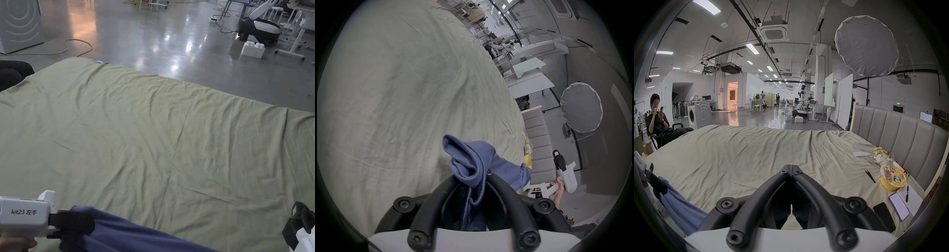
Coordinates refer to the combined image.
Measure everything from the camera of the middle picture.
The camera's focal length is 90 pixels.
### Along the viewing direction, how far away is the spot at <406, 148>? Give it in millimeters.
103 mm.

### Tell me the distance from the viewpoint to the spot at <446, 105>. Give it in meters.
0.185 m.

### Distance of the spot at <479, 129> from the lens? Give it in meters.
0.269 m.

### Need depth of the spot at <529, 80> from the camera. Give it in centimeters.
288.8 cm.

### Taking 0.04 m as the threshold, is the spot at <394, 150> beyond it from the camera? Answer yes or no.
Yes.

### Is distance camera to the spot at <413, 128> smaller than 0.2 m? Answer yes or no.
Yes.

